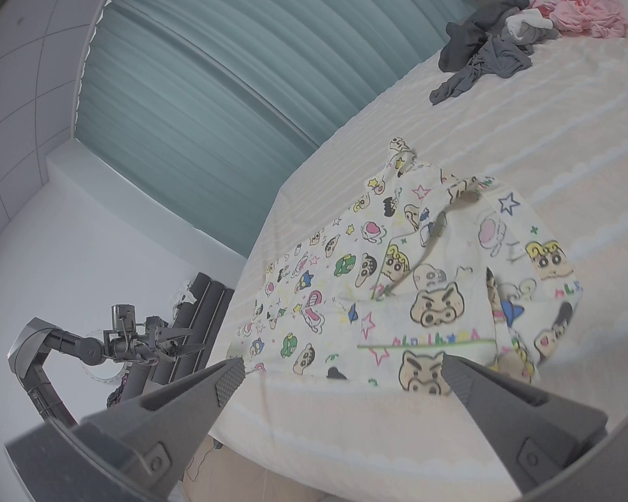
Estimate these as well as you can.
Prompt: Which is the far one, the spot at pixel 181,141 or the spot at pixel 445,170? Tell me briefly.
Response: The spot at pixel 181,141 is deeper.

Prompt: Which is more close to camera, the spot at pixel 458,160 or the spot at pixel 505,167? Tell me briefly.
Response: I'd say the spot at pixel 505,167.

Prompt: Tell me if the spot at pixel 271,92 is nearer to the camera than 50 cm.
Response: no

Prompt: In terms of depth, which comes first from the camera: the spot at pixel 463,384 or the spot at pixel 426,333? Tell me briefly.
Response: The spot at pixel 463,384, by the look of it.

